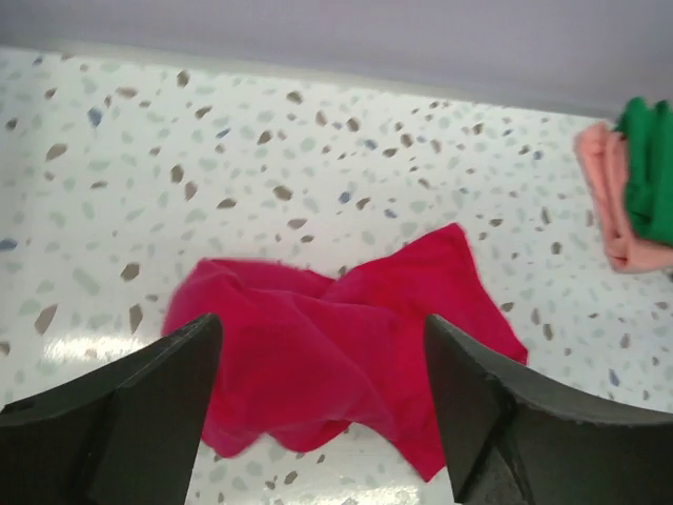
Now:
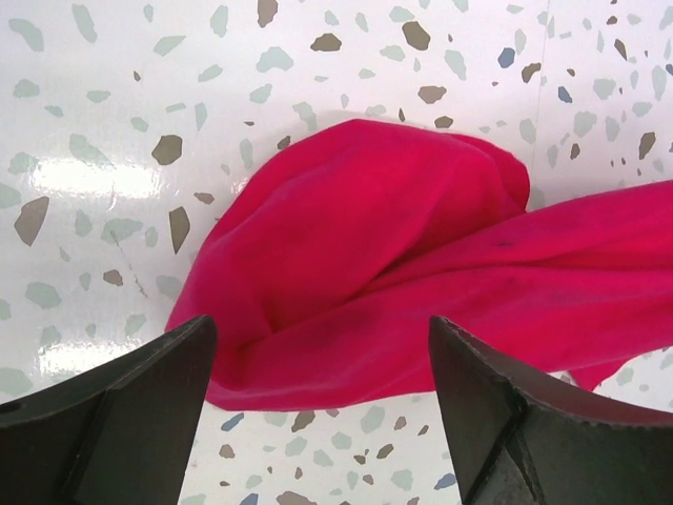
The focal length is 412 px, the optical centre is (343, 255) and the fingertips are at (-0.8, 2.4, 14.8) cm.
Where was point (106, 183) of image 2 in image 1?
[92, 294]
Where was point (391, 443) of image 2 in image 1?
[295, 470]
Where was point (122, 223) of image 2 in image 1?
[100, 317]
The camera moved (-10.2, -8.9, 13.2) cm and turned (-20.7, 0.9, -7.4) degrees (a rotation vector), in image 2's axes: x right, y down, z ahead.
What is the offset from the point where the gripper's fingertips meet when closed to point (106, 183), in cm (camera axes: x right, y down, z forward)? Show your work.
In image 1: (92, 294)
Lens distortion: small
Corrected for the turn = (92, 294) rotated by (20.7, -0.9, 7.4) degrees = (78, 106)
Shift in y = 106 - 183 = -77 px
Pixels from centre = 106 - 255 = -149 px
Depth = (focal length * move down - pixels from centre * move ahead) / shift = (412 * (-8.9) - (-149) * 13.2) / (-77) = (-3666.8 - (-1966.8)) / (-77) = -1700 / (-77) = 22.1 cm
Right of the camera ~ -12.9 cm
Down from the camera ~ -3.9 cm
From the fingertips = (right, down, depth) - fingertips = (-12.9, -3.9, 22.1) - (-0.8, 2.4, 14.8) = (-12.1, -6.3, 7.3) cm
Would closing now pinch that exact spot? no
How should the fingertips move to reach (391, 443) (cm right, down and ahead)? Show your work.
In image 1: (295, 470)
Lens distortion: small
Corrected for the turn = (295, 470) rotated by (20.7, -0.9, 7.4) degrees = (278, 298)
Shift in y = 298 - 443 = -145 px
Pixels from centre = 298 - 255 = 43 px
Depth = (focal length * move down - pixels from centre * move ahead) / shift = (412 * (-8.9) - 43 * 13.2) / (-145) = (-3666.8 - 567.6) / (-145) = -4234.4 / (-145) = 29.2 cm
Right of the camera = (x - centre x) * depth / focal length = (391 - 343) * 29.2 / 412 = 3.4 cm
Down from the camera = (y - centre y) * depth / focal length = (443 - 255) * 29.2 / 412 = 13.3 cm
From the fingertips = (right, down, depth) - fingertips = (3.4, 13.3, 29.2) - (-0.8, 2.4, 14.8) = (4.2, 10.9, 14.4) cm
Would closing now pinch that exact spot? no
